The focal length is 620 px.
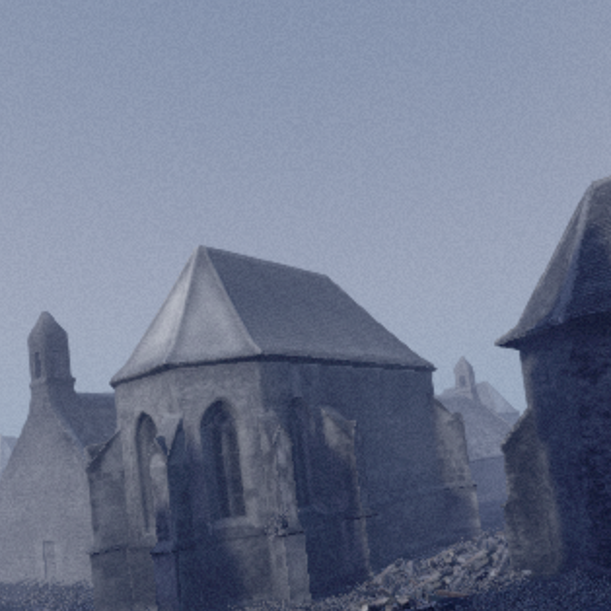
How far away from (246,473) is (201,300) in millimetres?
6026

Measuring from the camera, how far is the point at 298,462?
20.0m

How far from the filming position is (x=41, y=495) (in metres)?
30.7

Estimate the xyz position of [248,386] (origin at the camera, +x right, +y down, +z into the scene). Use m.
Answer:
(-1.70, 2.57, 19.23)

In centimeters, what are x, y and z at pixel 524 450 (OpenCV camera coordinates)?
(674, 449, 1809)

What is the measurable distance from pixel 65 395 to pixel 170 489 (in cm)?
1632

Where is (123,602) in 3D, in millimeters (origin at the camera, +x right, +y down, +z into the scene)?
(-5594, 9235, 18921)

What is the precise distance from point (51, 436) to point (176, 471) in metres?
15.1

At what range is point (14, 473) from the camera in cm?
3254

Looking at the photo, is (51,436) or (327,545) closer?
(327,545)

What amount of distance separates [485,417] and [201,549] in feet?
150

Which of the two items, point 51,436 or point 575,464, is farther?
point 51,436

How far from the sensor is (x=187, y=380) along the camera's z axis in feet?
62.6

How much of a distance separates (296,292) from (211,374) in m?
6.74

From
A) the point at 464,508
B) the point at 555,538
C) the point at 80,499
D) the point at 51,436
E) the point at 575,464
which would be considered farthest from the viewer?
the point at 51,436

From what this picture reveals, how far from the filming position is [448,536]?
2440 centimetres

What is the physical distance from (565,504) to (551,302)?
18.9 ft

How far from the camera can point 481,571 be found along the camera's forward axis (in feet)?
56.2

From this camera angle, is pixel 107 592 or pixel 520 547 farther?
pixel 107 592

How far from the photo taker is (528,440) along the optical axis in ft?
59.4

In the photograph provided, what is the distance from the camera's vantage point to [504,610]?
41.9 ft

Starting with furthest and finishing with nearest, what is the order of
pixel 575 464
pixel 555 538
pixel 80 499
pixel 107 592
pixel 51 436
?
pixel 51 436, pixel 80 499, pixel 107 592, pixel 555 538, pixel 575 464

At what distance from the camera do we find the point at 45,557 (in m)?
30.3
